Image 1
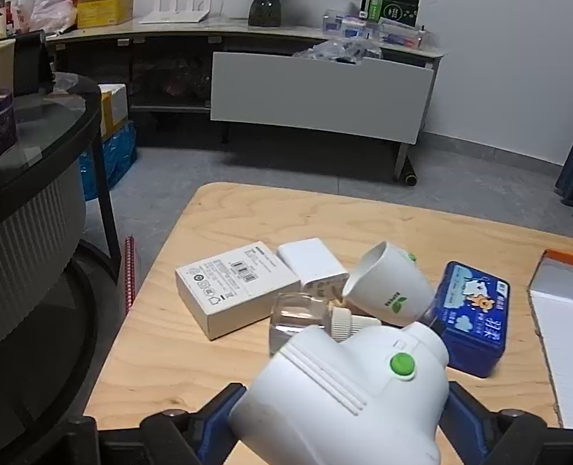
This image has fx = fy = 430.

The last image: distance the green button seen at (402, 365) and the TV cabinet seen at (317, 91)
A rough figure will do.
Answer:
Approx. 1088 mm.
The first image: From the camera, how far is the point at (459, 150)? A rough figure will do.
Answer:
Approx. 1631 mm.
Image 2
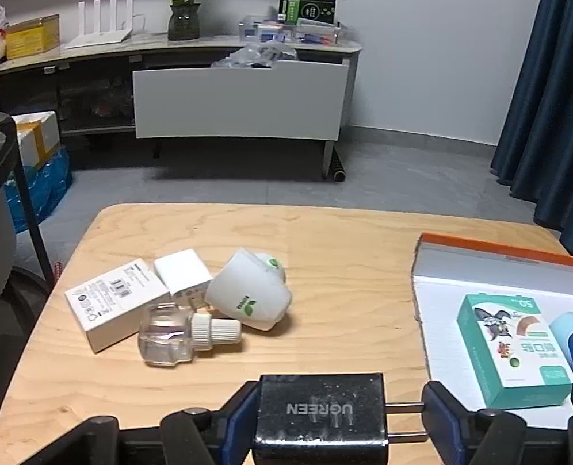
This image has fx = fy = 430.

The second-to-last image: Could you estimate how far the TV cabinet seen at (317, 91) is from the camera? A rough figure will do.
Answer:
Approx. 1117 mm.
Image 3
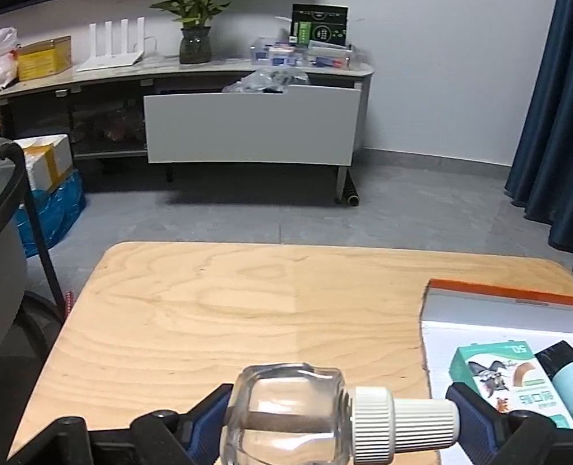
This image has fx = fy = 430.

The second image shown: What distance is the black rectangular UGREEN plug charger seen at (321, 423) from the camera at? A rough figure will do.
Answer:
Approx. 123 mm.
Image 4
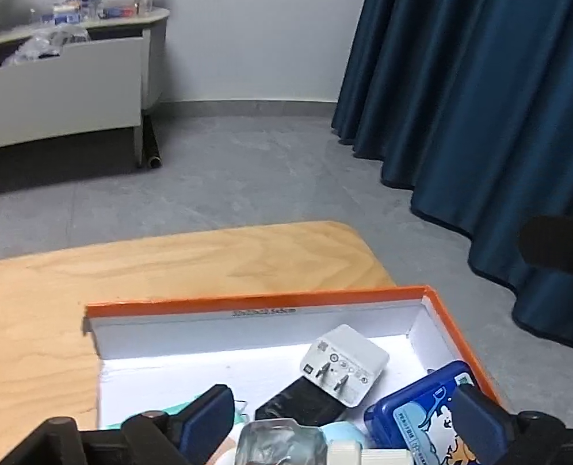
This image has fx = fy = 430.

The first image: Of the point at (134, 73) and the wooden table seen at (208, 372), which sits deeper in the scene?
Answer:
The point at (134, 73).
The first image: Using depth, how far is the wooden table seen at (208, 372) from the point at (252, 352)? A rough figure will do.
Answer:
Approx. 33 mm.
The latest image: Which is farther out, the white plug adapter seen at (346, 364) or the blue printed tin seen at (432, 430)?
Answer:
The white plug adapter.
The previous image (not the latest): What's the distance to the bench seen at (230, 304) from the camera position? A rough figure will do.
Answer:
Approx. 394 mm.
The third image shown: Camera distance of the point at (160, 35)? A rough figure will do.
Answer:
Approx. 1390 mm.
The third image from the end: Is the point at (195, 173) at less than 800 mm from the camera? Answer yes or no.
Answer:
No.
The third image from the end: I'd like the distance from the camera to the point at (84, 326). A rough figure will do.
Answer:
Approx. 287 mm.
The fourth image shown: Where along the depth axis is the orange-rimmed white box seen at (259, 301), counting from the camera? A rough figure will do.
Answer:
Approx. 250 mm.
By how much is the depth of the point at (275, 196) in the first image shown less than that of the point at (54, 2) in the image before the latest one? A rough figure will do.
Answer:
838 mm.
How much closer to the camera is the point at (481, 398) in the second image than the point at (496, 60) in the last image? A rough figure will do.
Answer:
629 mm.
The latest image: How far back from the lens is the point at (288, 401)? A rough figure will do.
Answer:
Approx. 214 mm.
